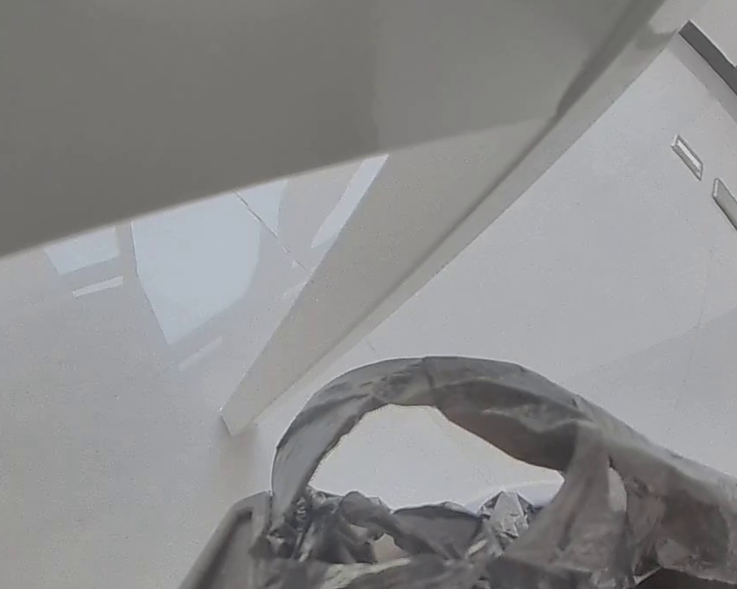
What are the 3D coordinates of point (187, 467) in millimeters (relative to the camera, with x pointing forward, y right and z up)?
(338, -142, -145)

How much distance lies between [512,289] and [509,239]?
0.079 m

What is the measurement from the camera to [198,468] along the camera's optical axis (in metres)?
0.342

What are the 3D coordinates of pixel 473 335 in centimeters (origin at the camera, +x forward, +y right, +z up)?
(53.4, 12.2, -4.7)

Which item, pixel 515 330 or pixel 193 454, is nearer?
pixel 193 454

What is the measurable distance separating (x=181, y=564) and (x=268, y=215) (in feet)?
1.152

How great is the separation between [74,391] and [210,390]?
0.117m

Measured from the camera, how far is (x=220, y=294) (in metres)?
0.415

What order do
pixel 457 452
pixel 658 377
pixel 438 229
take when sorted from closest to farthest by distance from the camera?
pixel 438 229
pixel 457 452
pixel 658 377

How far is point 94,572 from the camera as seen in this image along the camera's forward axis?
27.3cm

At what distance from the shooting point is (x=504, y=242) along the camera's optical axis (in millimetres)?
621

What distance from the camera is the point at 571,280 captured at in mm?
648

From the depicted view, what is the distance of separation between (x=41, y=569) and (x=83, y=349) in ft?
0.608

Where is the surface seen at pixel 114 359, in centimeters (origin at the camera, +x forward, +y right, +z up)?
(34.5, -21.4, -5.9)

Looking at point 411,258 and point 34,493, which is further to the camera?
point 34,493

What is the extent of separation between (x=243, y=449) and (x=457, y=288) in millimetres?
314

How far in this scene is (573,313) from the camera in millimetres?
623

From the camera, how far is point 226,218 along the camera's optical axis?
455 mm

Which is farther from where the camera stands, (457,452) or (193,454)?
(457,452)

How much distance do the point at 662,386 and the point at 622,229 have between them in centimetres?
27.7

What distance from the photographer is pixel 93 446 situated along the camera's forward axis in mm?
310

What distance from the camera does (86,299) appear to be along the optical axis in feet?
1.157

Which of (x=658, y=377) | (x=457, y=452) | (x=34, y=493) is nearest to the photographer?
(x=34, y=493)
